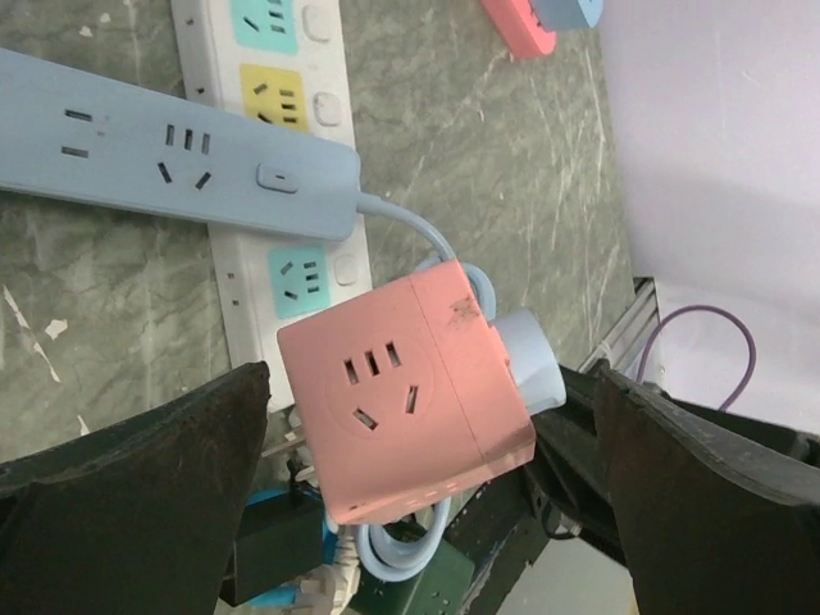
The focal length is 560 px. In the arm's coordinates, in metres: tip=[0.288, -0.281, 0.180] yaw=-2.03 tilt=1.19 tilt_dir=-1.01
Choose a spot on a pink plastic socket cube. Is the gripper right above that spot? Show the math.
Pink plastic socket cube: pixel (419, 429)
Where the gripper would land: (410, 374)
Gap right in the picture ≈ -0.003 m
Gap up in the picture ≈ -0.015 m
Picture right, in the arm's axes = (cos(yaw), sin(yaw)) = (cos(-2.03), sin(-2.03)) = (-0.443, -0.896)
Picture up, in the arm's axes = (-sin(yaw), cos(yaw)) = (0.896, -0.443)
Move = gap right × picture right + gap up × picture up = -0.003 × (-0.443, -0.896) + (-0.015) × (0.896, -0.443) = (-0.012, 0.009) m
New position = tip + move = (0.288, -0.281) + (-0.012, 0.009) = (0.276, -0.272) m
Distance to move = √((-0.012)² + 0.009²) = 0.015 m
Lined up (within 0.02 m)? 0.015 < 0.02, so yes
